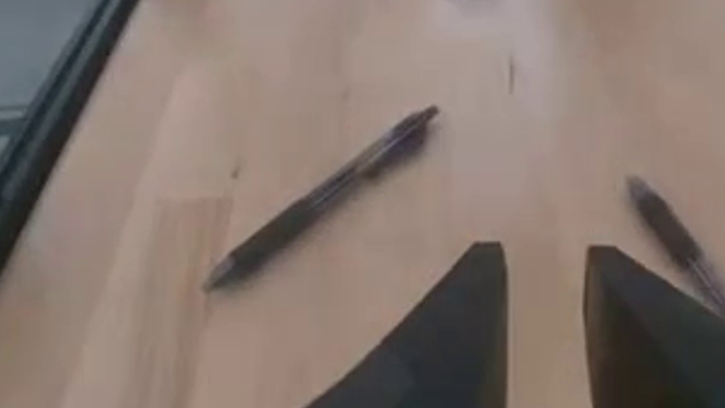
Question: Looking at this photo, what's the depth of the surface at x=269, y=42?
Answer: 478 mm

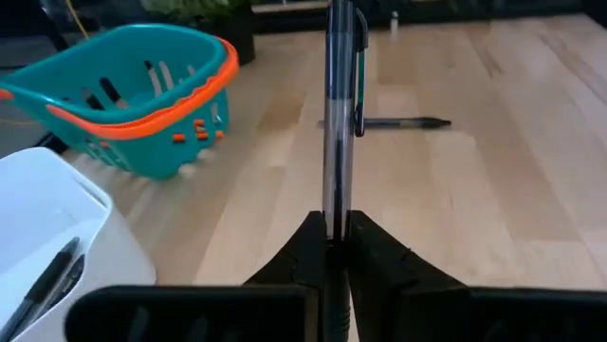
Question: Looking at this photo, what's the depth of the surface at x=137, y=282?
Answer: 218 mm

